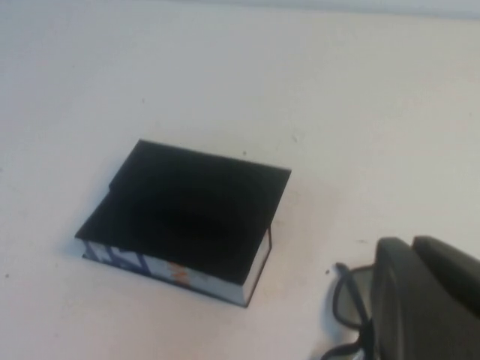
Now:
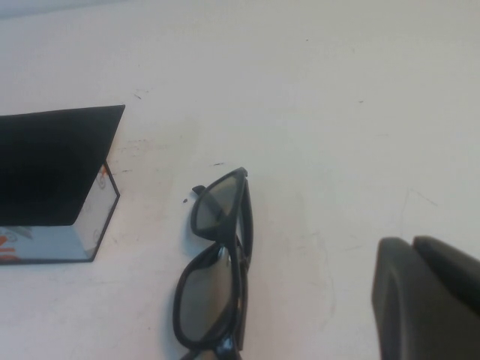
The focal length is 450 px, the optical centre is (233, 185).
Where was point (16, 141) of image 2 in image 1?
[200, 180]
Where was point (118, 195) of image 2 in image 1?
[270, 247]
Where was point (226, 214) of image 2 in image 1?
[369, 317]
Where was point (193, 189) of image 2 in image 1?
[336, 264]
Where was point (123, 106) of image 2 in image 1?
[289, 171]
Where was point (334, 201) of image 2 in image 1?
hidden
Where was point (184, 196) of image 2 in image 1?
[326, 267]
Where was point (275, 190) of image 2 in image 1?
hidden
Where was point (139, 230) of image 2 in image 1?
[286, 290]
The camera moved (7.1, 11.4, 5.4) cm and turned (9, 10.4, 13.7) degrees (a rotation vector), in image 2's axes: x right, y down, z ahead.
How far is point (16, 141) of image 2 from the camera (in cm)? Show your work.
Match in image 1: (200, 180)
Lens distortion: small
Without the rotation = (200, 180) rotated by (-9, -10.4, -13.7) degrees = (124, 270)
Parallax in y = 270 - 141 = 129 px
Pixels from centre = 270 - 185 = 85 px
Depth = (focal length · move down - pixels from centre · move ahead) / parallax = (450 · 11.4 - 85 · 5.4) / 129 = (5130 - 459) / 129 = 4671 / 129 = 36.2 cm
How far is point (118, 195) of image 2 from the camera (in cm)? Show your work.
Match in image 1: (270, 247)
Lens distortion: small
Without the rotation = (270, 247) rotated by (-9, -10.4, -13.7) degrees = (211, 319)
Parallax in y = 319 - 195 = 124 px
Pixels from centre = 319 - 185 = 134 px
Depth = (focal length · move down - pixels from centre · move ahead) / parallax = (450 · 11.4 - 134 · 5.4) / 124 = (5130 - 723.6) / 124 = 4406.4 / 124 = 35.5 cm
